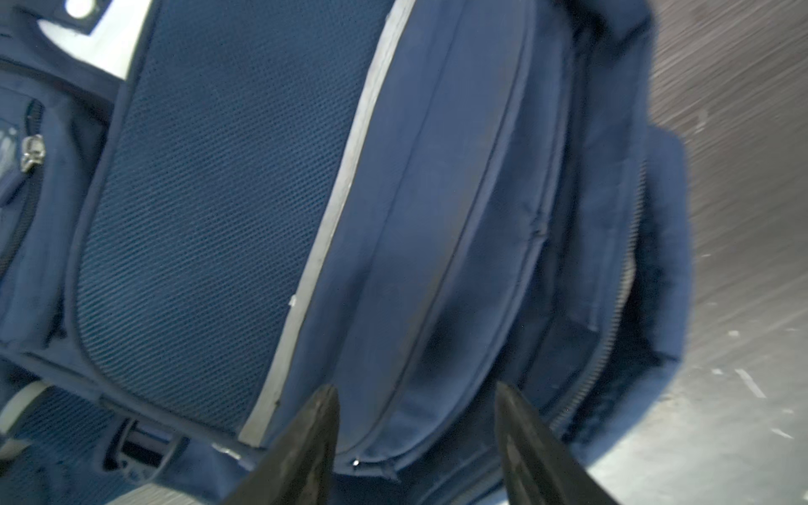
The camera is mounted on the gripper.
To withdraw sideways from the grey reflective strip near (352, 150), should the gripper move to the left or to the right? right
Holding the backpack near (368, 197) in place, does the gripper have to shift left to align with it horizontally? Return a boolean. true
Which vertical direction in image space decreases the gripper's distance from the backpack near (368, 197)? up
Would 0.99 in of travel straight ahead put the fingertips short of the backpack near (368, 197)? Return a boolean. true
